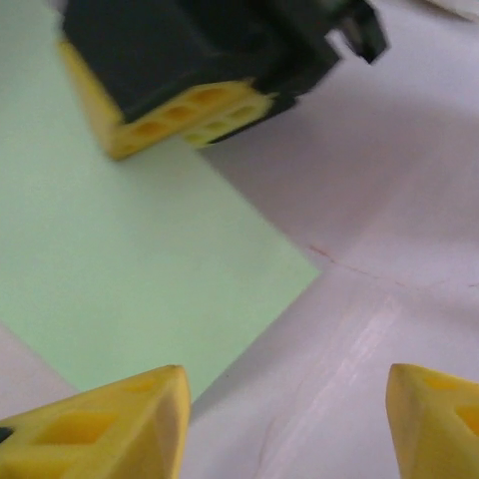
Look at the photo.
(1) How far would the fingers have to move in a straight line to touch the green paper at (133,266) (cm)?
Solution: 9.3
